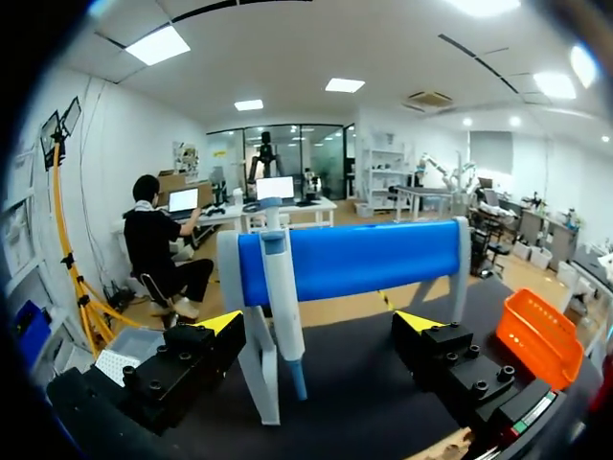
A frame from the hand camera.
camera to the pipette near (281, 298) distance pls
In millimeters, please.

158 millimeters.

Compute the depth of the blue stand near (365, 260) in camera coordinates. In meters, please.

0.199 meters.

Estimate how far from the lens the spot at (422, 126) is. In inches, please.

162.1 inches.

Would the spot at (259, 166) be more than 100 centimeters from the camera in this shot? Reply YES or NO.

YES.

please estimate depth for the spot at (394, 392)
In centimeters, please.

25.0 centimeters.

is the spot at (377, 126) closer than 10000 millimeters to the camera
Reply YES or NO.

YES.

